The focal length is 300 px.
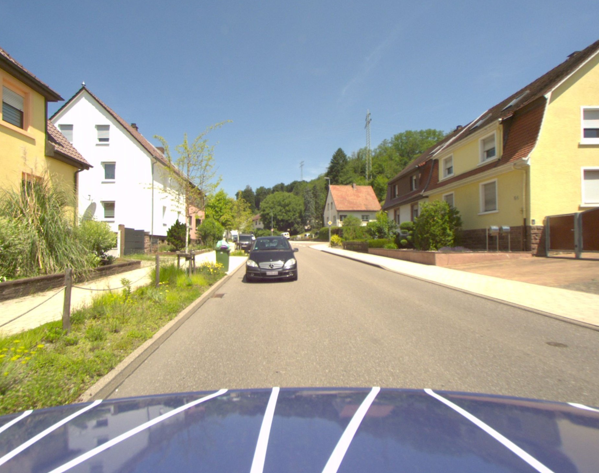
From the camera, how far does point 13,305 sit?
5.99 meters

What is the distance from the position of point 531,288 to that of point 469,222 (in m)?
9.85

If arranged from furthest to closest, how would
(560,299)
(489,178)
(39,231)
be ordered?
(489,178) → (39,231) → (560,299)

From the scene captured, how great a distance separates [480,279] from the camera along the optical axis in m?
10.1

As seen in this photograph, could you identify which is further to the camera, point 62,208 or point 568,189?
point 568,189

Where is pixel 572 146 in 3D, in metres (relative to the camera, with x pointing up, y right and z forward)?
(3.78, 11.43, 13.55)

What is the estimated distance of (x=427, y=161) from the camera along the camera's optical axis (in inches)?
930

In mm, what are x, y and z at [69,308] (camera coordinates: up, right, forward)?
(-1581, -5088, 6113)

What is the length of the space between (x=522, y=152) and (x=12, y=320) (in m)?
18.1

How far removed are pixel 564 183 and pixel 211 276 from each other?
15.1 meters

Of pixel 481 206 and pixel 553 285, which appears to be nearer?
pixel 553 285

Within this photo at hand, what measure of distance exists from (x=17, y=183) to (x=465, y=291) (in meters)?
14.5

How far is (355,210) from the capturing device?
56428 millimetres

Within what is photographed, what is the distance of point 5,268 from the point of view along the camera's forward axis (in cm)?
731

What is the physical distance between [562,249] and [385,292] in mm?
8986

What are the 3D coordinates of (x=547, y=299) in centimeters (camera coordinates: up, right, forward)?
(-145, 567, 731)

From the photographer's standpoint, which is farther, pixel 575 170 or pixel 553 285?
pixel 575 170

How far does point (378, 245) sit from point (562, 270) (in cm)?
1144

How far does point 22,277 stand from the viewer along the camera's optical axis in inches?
291

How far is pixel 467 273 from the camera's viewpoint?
1152 centimetres

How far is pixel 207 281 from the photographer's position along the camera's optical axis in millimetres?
9466

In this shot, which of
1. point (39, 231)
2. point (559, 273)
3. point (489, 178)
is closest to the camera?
point (39, 231)

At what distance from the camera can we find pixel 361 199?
58838 millimetres
